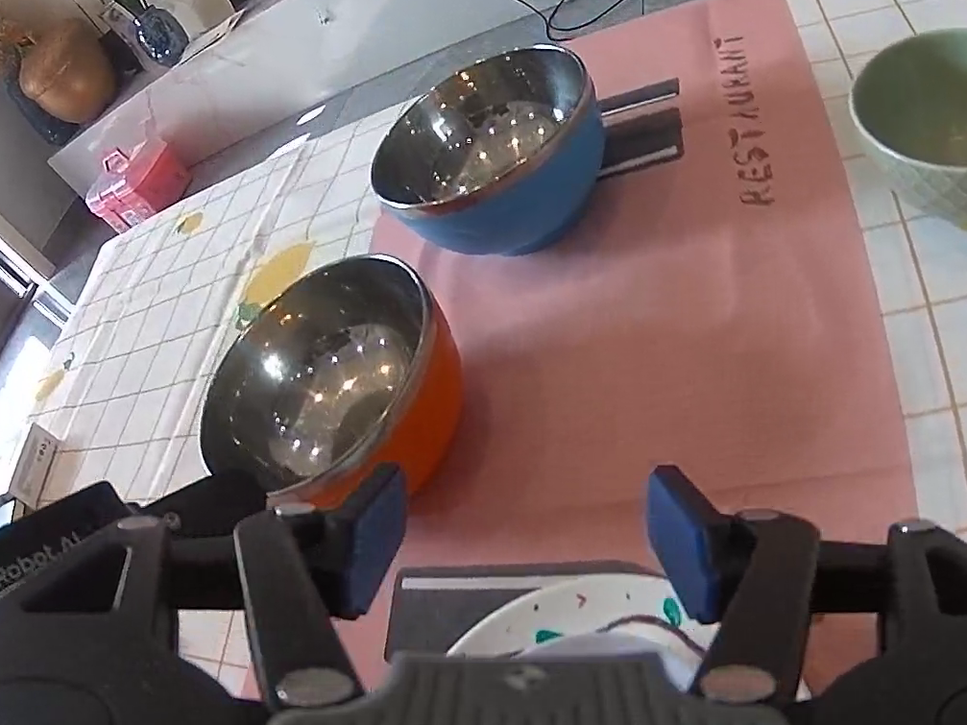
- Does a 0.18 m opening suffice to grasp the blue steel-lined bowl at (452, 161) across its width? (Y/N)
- Y
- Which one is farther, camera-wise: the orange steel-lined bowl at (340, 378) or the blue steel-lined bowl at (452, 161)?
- the blue steel-lined bowl
